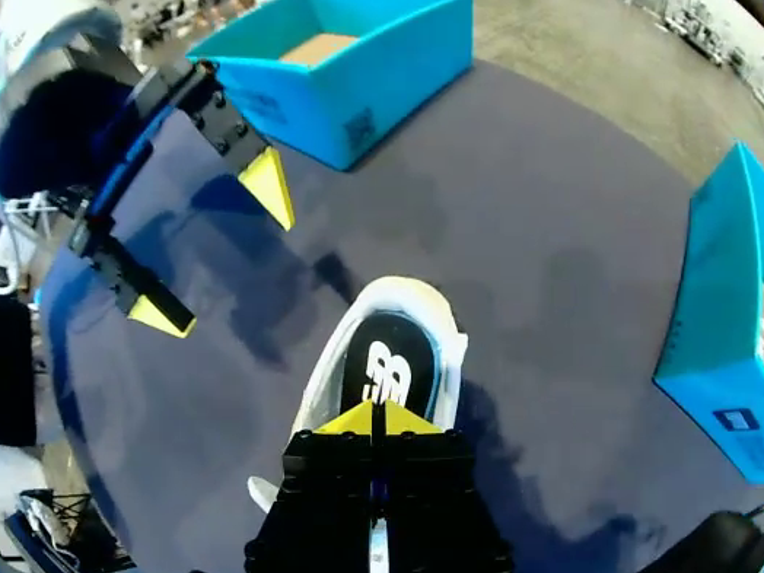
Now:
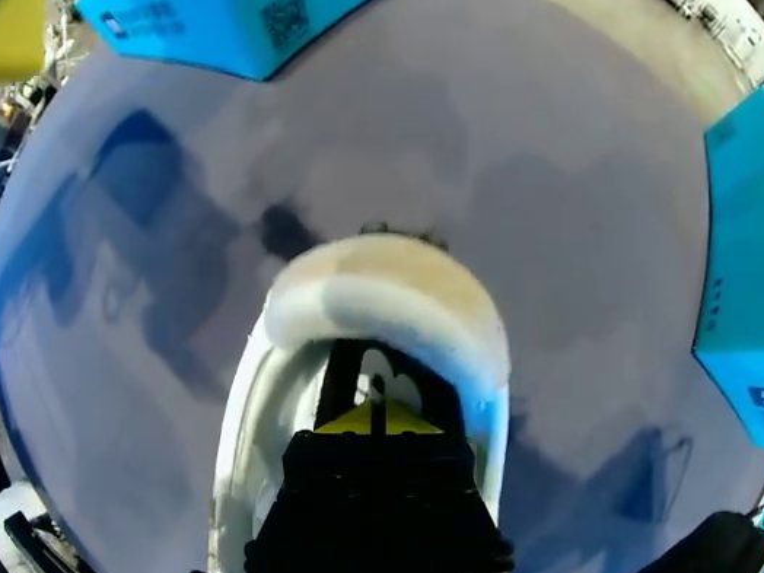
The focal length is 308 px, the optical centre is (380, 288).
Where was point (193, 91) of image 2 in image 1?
[289, 165]
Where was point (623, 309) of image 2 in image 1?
[576, 345]
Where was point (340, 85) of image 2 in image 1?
[394, 181]
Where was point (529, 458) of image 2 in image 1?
[495, 441]
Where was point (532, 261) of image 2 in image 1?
[505, 307]
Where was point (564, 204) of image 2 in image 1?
[535, 271]
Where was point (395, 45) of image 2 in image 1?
[433, 152]
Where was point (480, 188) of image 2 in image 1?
[476, 259]
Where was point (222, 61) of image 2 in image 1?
[313, 149]
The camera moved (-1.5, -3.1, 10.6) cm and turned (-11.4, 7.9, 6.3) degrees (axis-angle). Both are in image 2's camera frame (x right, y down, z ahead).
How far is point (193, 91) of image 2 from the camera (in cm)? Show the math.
Match in image 1: (289, 165)
Lens distortion: too large to triangulate
Depth ≈ 19.0 cm
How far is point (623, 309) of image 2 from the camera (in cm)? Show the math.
Match in image 1: (576, 345)
Lens distortion: too large to triangulate
Depth ≈ 15.8 cm
